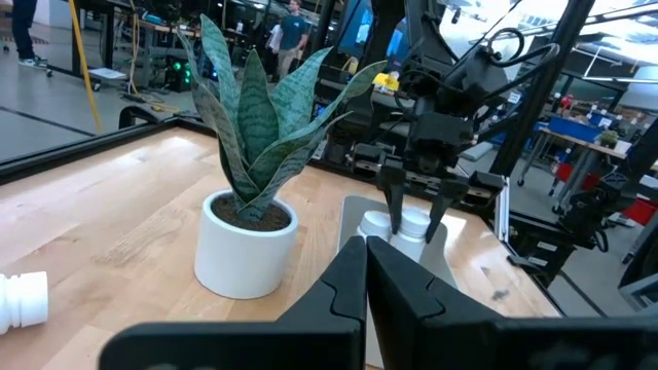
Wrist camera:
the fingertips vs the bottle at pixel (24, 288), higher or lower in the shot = Higher.
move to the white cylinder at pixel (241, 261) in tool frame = Left by 9.4 centimeters, down by 11.1 centimeters, forward by 16.6 centimeters.
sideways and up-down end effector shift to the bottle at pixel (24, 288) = Left by 22.1 centimeters, down by 8.6 centimeters.
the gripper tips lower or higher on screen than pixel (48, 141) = Lower.
